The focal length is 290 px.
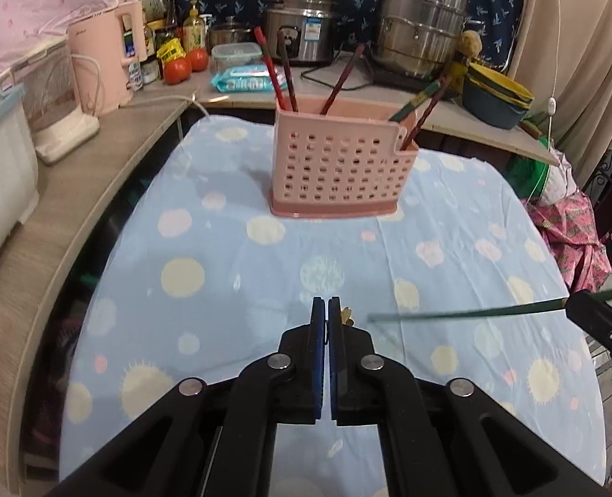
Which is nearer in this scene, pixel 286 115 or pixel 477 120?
pixel 286 115

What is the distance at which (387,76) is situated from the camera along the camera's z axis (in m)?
0.70

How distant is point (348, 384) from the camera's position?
7.5 cm

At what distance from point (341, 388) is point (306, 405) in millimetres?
12

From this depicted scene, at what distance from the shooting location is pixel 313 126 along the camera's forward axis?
0.924 ft

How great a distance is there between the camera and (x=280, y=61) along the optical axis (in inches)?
29.99

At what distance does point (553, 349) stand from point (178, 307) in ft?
1.57

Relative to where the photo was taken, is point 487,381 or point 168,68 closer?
point 487,381

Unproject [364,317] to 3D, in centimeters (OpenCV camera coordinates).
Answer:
(6.1, 7.3, 29.6)

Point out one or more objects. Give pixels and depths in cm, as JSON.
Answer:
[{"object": "pink perforated utensil holder", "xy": [342, 163], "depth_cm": 32.3}, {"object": "green chopstick", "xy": [489, 311], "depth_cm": 29.5}, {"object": "wooden counter", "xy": [454, 121], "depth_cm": 63.3}, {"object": "rice cooker", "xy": [303, 28], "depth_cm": 66.1}, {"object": "steel steamer pot", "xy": [422, 32], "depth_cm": 56.8}, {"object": "blue dotted tablecloth", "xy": [279, 263], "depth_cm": 32.8}]

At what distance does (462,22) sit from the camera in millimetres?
545

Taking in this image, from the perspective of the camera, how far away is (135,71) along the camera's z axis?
22.08 inches

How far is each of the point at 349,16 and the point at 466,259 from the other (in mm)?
1042

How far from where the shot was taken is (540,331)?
0.935 ft

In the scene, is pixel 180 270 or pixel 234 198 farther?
pixel 234 198

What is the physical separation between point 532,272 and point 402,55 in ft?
2.20

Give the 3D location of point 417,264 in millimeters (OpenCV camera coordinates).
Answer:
(140, 21, 344)

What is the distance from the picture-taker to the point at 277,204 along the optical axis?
0.37 m
